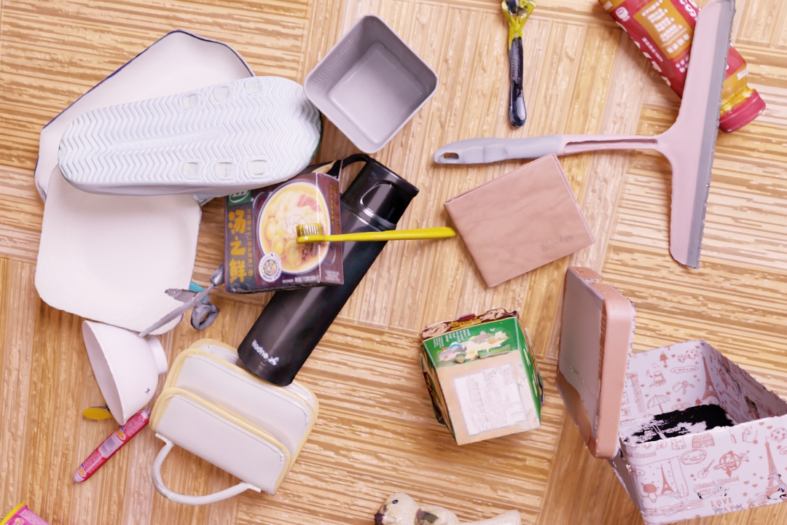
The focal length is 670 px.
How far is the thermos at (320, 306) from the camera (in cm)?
68.5
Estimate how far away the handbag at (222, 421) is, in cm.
71.9
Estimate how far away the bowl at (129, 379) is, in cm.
72.1
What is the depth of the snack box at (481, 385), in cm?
65.6
